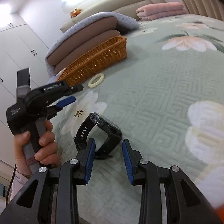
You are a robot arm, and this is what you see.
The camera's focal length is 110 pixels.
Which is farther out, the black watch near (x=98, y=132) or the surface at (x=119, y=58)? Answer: The surface at (x=119, y=58).
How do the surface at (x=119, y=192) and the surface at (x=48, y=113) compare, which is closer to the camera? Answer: The surface at (x=119, y=192).
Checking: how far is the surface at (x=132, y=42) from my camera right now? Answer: About 0.412 metres.
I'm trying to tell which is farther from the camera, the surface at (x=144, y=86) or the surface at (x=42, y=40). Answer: The surface at (x=42, y=40).
